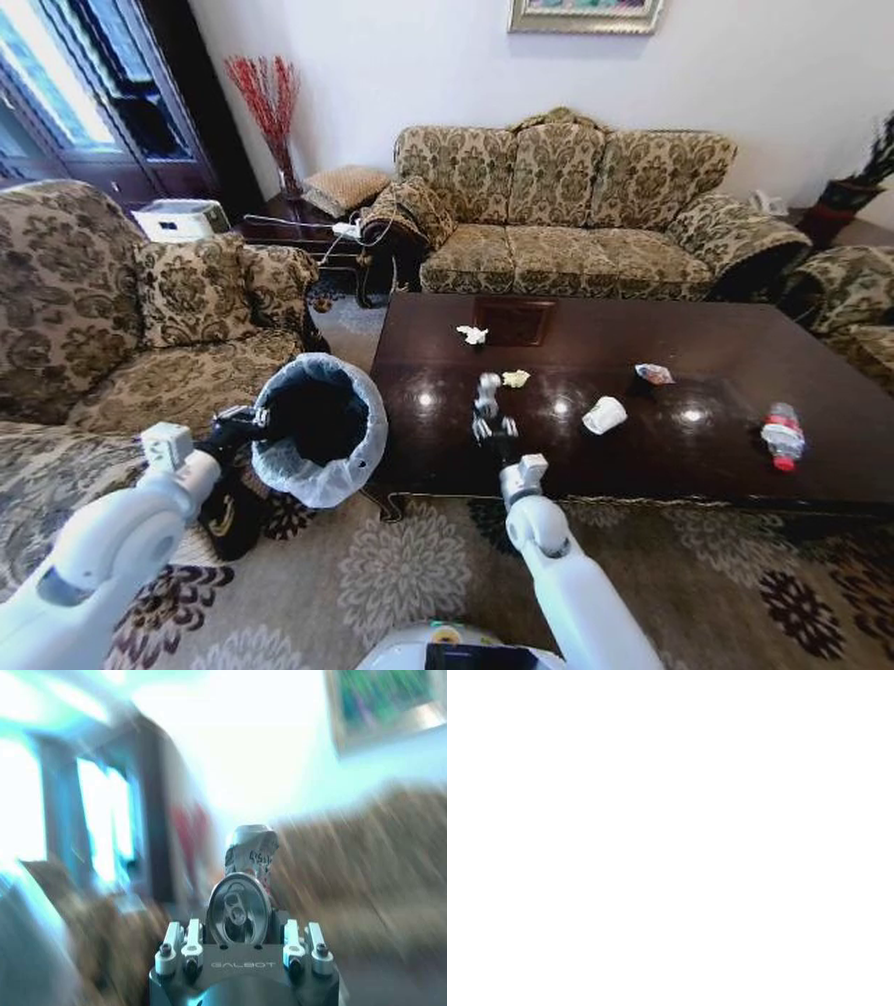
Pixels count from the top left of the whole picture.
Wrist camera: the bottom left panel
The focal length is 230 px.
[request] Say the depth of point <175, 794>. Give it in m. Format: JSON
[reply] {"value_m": 2.66}
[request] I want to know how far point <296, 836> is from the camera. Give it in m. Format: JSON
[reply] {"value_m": 1.81}
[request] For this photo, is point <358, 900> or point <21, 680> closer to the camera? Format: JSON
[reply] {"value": "point <358, 900>"}
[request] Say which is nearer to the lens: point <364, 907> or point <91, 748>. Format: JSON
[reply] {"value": "point <364, 907>"}
